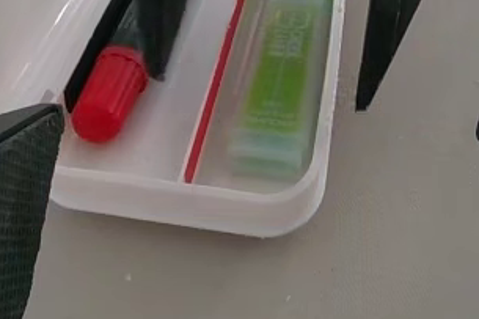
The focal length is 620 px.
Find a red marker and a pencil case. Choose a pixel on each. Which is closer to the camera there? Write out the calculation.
Red marker: at (109, 93), depth ~ 19.2 cm
Pencil case: at (247, 217), depth ~ 16.7 cm
Compare the depths: 16.7 < 19.2
Closer to the camera: pencil case
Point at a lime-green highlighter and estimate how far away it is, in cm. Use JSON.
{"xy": [286, 47], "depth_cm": 20.9}
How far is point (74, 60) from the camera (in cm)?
19.5
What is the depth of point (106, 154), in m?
0.196
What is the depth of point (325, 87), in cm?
19.1
